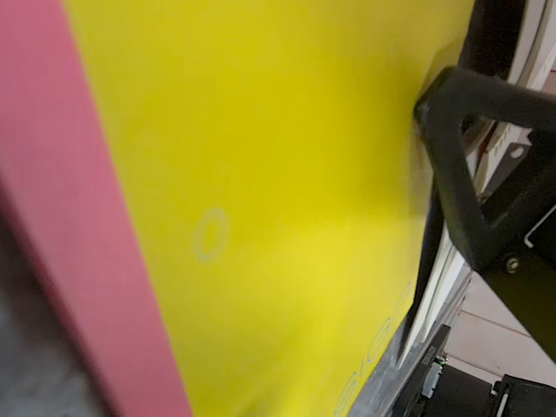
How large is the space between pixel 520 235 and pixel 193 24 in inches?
6.14

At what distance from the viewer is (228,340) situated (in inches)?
3.02

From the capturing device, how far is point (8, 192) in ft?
0.132

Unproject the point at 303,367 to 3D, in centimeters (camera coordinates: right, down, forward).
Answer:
(0.7, 3.8, 11.3)

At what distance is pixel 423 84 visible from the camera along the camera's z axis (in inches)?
5.19

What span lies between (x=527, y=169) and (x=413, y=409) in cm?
30.5

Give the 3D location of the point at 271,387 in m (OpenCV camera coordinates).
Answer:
(-0.001, 0.038, 0.098)

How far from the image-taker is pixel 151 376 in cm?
6.1

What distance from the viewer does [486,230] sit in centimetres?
16.0

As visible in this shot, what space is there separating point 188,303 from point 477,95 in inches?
4.04

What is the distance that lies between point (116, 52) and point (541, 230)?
16.7 centimetres

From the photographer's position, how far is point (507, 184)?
0.160m

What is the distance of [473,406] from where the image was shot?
0.389m

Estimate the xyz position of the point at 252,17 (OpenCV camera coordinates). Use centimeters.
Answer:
(-0.3, -2.0, 5.8)

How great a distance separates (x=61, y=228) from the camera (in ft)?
0.148

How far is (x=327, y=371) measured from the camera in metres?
0.135

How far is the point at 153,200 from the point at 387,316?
5.93 inches

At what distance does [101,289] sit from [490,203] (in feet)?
0.485
